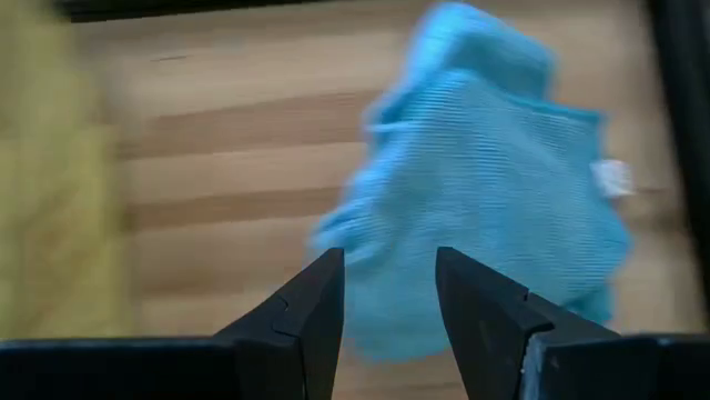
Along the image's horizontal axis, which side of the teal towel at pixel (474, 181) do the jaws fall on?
Left
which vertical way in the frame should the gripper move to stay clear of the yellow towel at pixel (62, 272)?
Up
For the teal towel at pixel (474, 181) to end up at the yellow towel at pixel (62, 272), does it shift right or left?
Left
